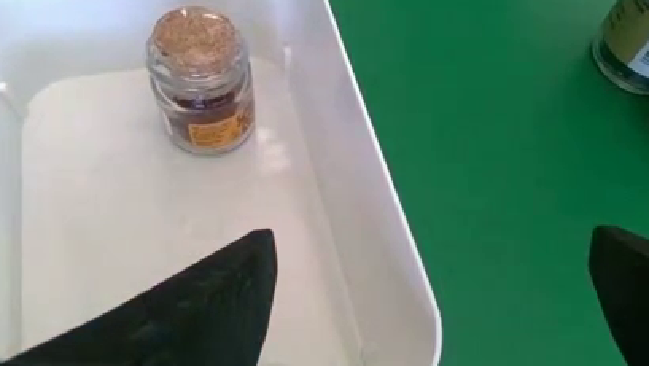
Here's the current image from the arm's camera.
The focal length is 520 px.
### Is it the spot at (320, 355) or the spot at (304, 101) that's closer to the camera?
the spot at (320, 355)

### What is the distance between the camera and the spot at (533, 2)? A rough figure will do.
318mm

### Next: depth of the spot at (449, 363) minus depth of the spot at (406, 239). A rough figure will do.
64mm

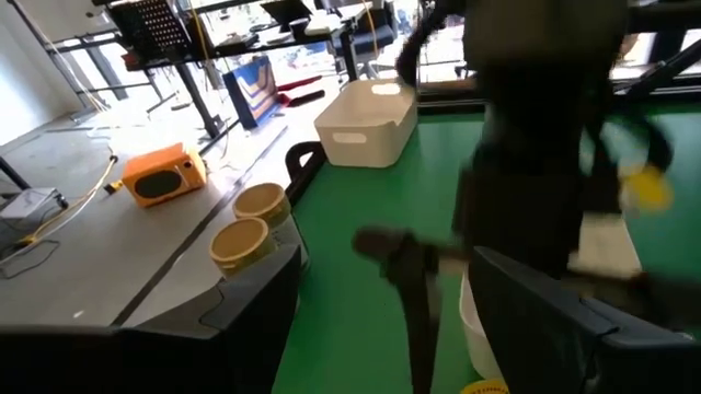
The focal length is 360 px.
### Is it the spot at (431, 317) or the spot at (172, 136) that's closer to the camera?
the spot at (431, 317)

### What is the distance between the camera and the spot at (50, 256)? A rough figure will do.
2185mm

### Next: depth of the spot at (88, 234) minus depth of the spot at (29, 371). A rough figure will do.
2255mm

